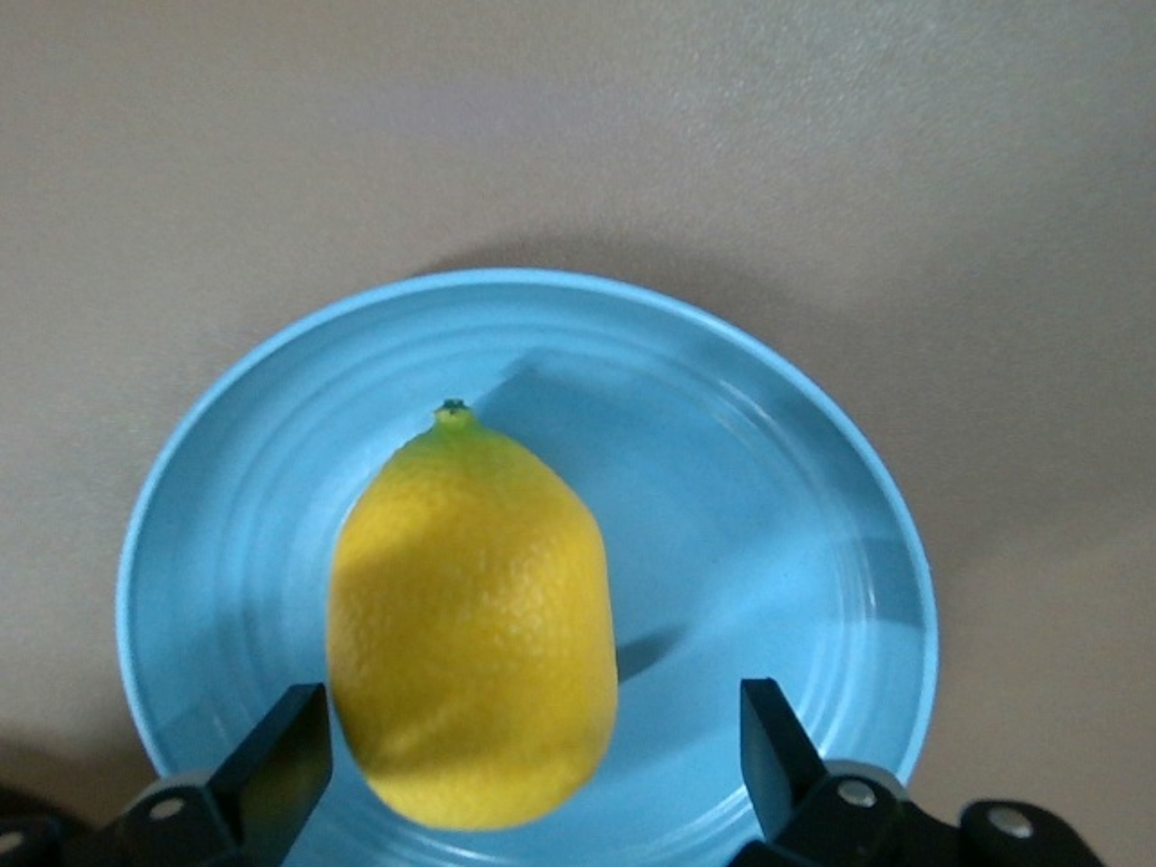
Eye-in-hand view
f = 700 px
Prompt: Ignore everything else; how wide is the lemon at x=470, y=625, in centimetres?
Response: 5.6 centimetres

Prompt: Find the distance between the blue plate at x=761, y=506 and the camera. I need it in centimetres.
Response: 17.2 centimetres

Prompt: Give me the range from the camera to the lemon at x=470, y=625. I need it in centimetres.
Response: 12.3 centimetres

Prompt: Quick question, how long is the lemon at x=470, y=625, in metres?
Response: 0.082 metres

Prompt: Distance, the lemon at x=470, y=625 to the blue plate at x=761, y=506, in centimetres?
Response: 8.2 centimetres

